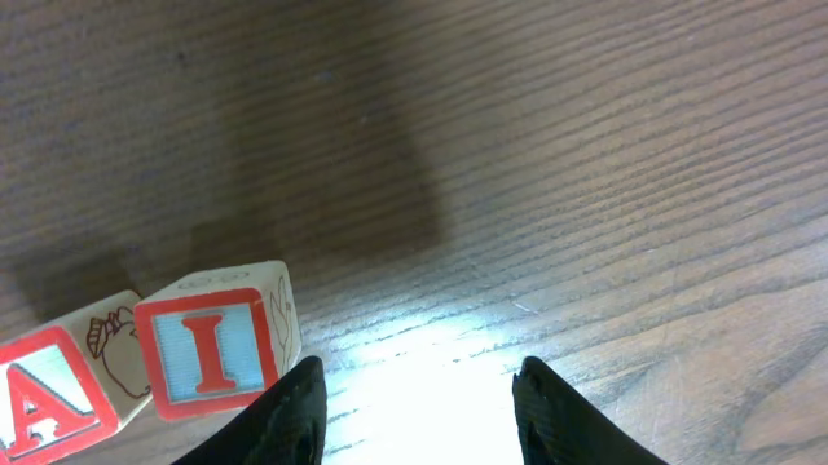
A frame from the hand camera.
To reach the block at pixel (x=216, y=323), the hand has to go left.
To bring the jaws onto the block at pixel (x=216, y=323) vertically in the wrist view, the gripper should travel 0.9 centimeters up.
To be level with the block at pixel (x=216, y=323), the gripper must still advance 0.9 centimeters.
